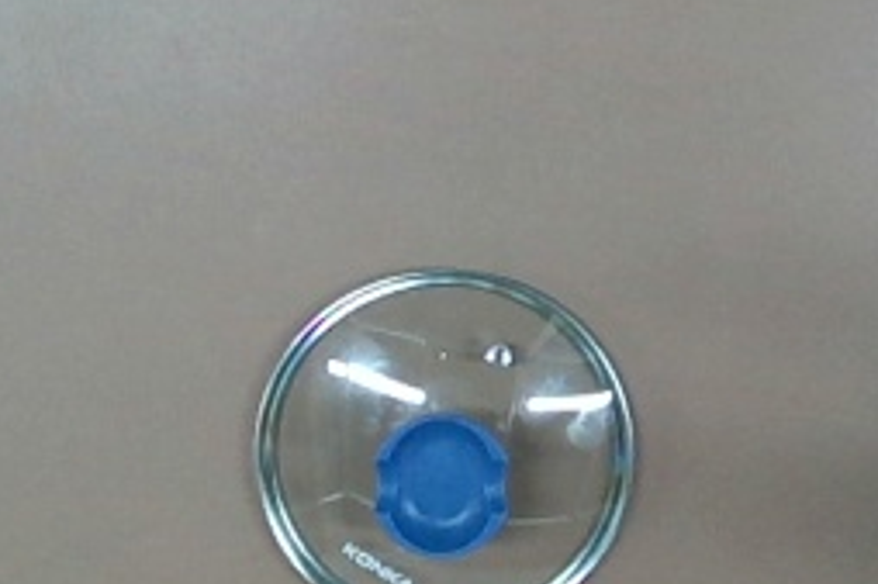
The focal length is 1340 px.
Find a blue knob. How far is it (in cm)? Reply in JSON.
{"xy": [437, 475], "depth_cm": 56.6}
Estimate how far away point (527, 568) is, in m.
0.625
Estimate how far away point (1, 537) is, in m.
0.615
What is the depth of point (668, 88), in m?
0.606
